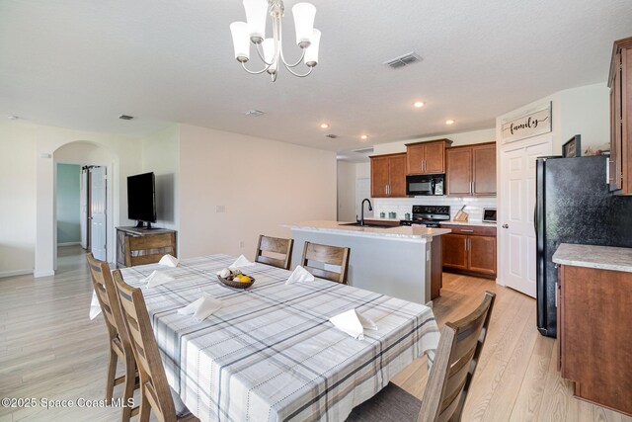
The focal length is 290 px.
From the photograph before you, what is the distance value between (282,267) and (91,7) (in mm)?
2256

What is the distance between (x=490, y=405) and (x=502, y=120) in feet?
13.0

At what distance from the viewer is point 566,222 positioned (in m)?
2.55

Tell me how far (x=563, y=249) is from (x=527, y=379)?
102cm

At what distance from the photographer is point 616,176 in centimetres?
192

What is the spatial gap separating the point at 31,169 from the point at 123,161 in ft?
4.53

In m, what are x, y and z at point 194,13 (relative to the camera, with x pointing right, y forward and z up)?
(-0.84, 2.00, 1.36)

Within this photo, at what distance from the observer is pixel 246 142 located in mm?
5684

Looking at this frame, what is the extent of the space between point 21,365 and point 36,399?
24.8 inches

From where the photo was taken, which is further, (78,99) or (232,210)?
(232,210)

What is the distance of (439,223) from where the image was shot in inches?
209

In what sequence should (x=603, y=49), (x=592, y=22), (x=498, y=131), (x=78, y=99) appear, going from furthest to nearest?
(x=498, y=131) → (x=78, y=99) → (x=603, y=49) → (x=592, y=22)

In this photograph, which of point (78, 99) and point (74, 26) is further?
point (78, 99)

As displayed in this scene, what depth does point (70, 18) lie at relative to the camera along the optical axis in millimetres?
2051

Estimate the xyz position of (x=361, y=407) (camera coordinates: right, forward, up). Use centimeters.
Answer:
(18, 117, -79)

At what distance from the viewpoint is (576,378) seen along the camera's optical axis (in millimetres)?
1925

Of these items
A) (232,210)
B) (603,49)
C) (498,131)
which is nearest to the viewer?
(603,49)

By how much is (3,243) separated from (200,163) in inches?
141

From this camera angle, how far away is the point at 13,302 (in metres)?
3.71

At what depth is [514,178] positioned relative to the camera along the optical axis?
13.6 ft

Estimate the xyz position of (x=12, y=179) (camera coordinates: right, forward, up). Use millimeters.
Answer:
(-5158, 4938, 537)

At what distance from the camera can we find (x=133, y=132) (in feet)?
18.3
